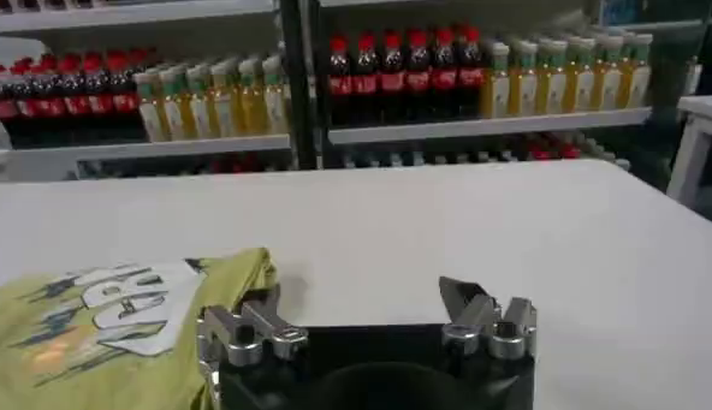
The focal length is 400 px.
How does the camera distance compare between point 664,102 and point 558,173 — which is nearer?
point 558,173

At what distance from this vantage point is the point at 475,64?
1.072 m

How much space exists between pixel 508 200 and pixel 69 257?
1.690 feet

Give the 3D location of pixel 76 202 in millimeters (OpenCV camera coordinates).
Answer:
(-414, -4, 582)

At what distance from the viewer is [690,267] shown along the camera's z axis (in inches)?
13.78

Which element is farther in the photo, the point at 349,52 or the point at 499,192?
the point at 349,52

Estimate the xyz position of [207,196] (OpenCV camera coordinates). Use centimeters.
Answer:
(-21.3, -1.2, 57.0)

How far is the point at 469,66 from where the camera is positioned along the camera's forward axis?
1.073 m

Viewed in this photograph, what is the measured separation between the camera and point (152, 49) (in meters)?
1.296

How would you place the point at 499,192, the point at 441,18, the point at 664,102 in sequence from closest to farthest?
1. the point at 499,192
2. the point at 664,102
3. the point at 441,18

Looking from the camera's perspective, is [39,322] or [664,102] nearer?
[39,322]

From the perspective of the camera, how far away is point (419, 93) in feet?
3.611

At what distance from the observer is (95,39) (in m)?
1.334

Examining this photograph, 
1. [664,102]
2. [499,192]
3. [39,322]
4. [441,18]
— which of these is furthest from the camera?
[441,18]

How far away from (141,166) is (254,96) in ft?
1.827

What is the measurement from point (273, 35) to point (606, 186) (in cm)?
112.0

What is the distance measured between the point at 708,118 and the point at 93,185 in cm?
126.5

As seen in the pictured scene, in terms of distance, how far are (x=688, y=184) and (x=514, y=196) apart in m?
0.790

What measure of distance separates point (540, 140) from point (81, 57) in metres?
1.472

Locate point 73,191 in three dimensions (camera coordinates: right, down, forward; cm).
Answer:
(-45.0, -2.1, 62.6)

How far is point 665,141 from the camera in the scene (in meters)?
1.064

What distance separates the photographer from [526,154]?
1.230 m

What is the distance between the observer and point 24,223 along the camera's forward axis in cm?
52.5
